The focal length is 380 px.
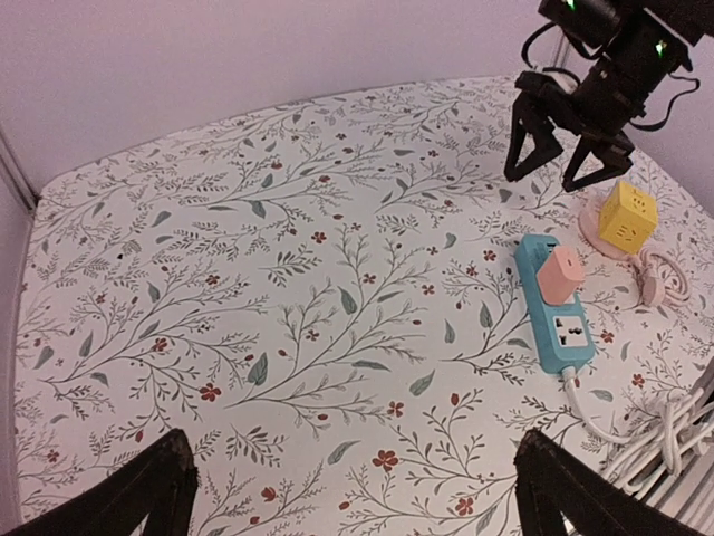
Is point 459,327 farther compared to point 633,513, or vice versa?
point 459,327

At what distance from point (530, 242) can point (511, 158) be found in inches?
4.21

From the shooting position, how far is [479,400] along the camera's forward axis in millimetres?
315

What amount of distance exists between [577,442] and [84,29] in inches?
30.47

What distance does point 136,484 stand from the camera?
6.4cm

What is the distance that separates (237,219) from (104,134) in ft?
1.031

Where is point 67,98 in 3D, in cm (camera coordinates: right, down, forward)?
(-43.7, -24.9, 43.0)

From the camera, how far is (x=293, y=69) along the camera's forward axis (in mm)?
586

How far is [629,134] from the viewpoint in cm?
68.8

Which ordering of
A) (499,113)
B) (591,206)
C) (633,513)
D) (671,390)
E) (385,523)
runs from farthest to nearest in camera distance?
(499,113) > (591,206) > (671,390) > (385,523) > (633,513)

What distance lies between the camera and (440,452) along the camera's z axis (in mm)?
285

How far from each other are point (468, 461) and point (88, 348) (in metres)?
0.384

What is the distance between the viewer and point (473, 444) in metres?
0.288

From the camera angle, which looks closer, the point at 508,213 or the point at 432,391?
the point at 432,391

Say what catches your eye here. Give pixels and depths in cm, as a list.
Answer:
- strip (556, 323): 33.4 cm
- plug (559, 271): 32.1 cm

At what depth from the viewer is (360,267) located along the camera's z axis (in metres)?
0.405

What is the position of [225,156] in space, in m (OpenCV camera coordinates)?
(-0.189, -0.155, 0.526)

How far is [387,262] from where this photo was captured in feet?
1.347
